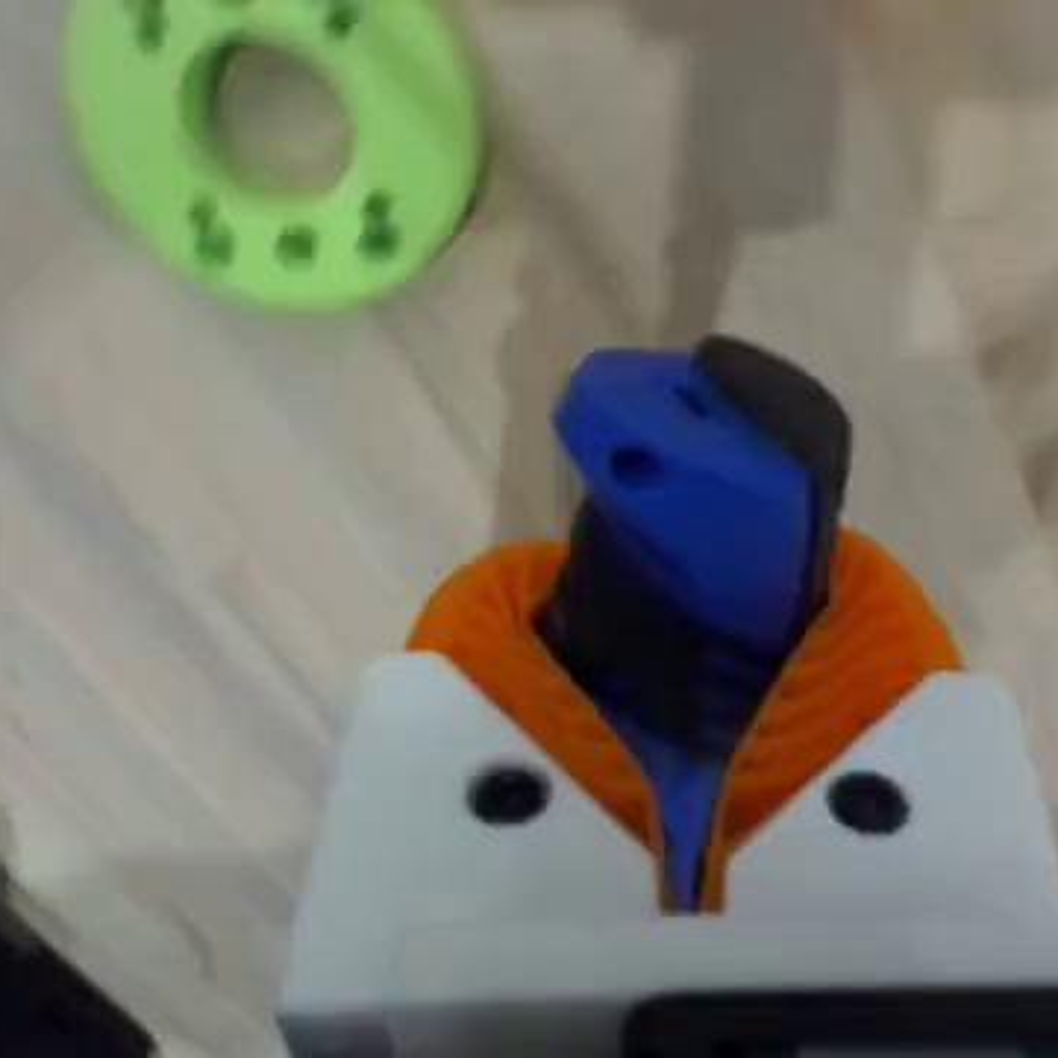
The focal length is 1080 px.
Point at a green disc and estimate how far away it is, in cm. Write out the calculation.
Position in the image: (298, 251)
Edges: (83, 154), (480, 154)
Apparent size = 480 - 83 = 397 px
Actual size ≈ 8.8 cm
Depth = focal length * actual size / apparent size = 1080 * 8.8 / 397 = 23.9 cm
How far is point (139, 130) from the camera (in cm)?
23.9
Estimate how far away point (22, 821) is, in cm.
38.3
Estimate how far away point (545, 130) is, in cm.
26.6
